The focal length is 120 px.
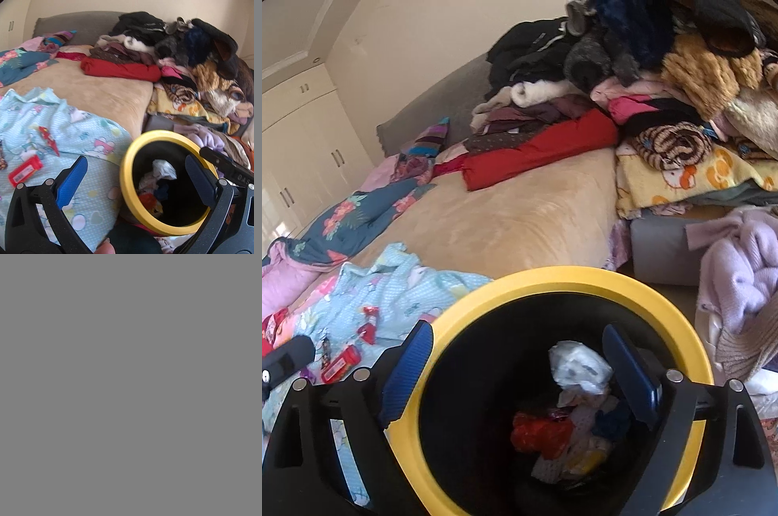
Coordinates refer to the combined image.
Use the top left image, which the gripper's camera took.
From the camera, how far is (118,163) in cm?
27.0

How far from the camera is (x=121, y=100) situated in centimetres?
48.3

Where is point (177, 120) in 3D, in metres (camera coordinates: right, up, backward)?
(0.366, 0.045, -0.817)

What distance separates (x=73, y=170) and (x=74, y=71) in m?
0.78

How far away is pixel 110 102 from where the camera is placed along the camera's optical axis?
0.46 meters

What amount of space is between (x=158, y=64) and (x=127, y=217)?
2.790 feet

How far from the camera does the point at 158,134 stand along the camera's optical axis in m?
0.31

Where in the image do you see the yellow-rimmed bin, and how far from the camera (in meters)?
(124, 187), 0.183 meters

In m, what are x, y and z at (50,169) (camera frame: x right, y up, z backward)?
(-0.163, -0.090, -0.207)

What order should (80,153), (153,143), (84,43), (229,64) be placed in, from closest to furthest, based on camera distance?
(80,153), (153,143), (229,64), (84,43)

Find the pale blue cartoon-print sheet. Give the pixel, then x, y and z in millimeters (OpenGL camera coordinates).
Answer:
(43, 124), at (-239, 4, -283)

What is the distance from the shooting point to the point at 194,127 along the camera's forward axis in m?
0.67

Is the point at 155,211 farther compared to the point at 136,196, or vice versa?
the point at 155,211

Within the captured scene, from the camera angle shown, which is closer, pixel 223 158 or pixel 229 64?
pixel 223 158

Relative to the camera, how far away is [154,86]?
821 millimetres

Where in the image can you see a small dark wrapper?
(2, 158)

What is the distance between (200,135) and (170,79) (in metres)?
0.42

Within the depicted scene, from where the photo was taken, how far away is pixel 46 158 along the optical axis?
21.6 centimetres

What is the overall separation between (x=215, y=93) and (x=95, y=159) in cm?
80.1

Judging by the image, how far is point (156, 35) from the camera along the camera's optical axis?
64.2cm
